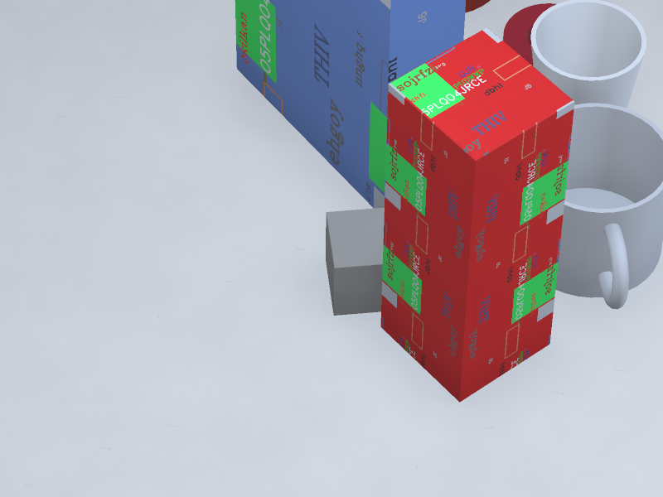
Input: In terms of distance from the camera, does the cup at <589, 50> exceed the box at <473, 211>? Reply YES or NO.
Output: YES
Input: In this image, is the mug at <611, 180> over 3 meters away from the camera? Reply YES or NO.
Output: NO
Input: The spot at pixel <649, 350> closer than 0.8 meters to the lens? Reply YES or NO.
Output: NO
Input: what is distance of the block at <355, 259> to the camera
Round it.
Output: 1.7 meters
